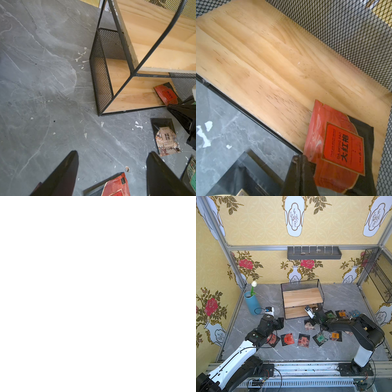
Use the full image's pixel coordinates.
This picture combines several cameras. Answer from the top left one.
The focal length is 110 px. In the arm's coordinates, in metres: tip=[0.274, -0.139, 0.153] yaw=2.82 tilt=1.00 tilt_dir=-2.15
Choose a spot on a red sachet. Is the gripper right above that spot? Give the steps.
Red sachet: at (116, 185)
Spot straight below the gripper: (83, 156)
Offset right in the picture ~ 0.067 m
Offset up in the picture ~ -0.047 m
Picture right, in the arm's axes = (cos(yaw), sin(yaw)) = (cos(2.82), sin(2.82)) = (-0.949, 0.316)
Picture up, in the arm's axes = (-sin(yaw), cos(yaw)) = (-0.316, -0.949)
Move = offset right * picture right + offset up * picture up = 0.067 * (-0.949, 0.316) + (-0.047) * (-0.316, -0.949) = (-0.049, 0.066) m
Target = tip + move = (0.274, -0.139) + (-0.049, 0.066) = (0.225, -0.073) m
Distance to move = sqrt((-0.049)**2 + 0.066**2) = 0.082 m
Lined up (within 0.02 m)? 0.082 >= 0.02, so no
